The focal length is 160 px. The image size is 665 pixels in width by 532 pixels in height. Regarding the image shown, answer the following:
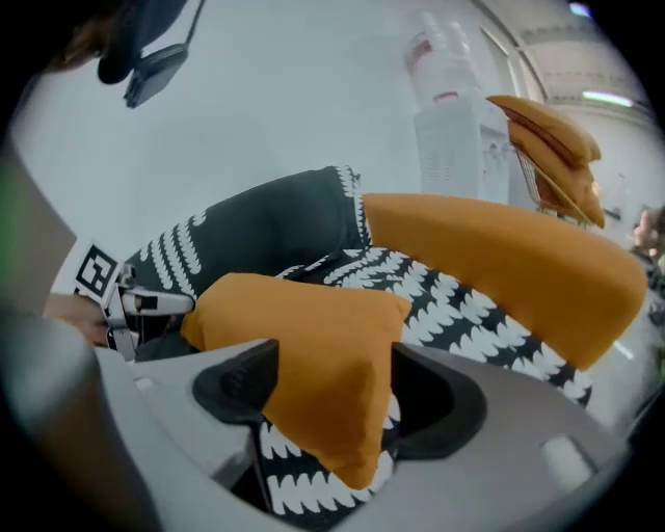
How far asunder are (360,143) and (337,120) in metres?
0.114

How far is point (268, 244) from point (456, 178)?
2.274 ft

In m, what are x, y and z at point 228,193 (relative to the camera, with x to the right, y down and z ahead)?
(-0.332, -0.227, 0.412)

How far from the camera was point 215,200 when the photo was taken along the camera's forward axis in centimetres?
40.5

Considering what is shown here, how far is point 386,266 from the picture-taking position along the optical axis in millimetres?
363

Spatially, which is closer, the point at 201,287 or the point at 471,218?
the point at 471,218

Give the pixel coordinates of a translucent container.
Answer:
(445, 73)

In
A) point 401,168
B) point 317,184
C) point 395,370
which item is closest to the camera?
point 395,370

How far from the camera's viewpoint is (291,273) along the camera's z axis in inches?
17.76

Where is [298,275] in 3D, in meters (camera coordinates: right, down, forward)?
(-0.103, 0.026, 0.442)

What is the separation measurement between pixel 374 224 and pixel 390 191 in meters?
0.235

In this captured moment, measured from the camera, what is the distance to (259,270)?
1.436ft

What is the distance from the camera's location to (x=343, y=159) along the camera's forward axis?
48.1cm

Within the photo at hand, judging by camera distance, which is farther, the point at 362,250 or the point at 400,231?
the point at 362,250

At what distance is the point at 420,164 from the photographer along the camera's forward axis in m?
0.563

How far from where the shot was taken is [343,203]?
1.481 feet

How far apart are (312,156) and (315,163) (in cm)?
2.6

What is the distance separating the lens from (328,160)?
0.469 metres
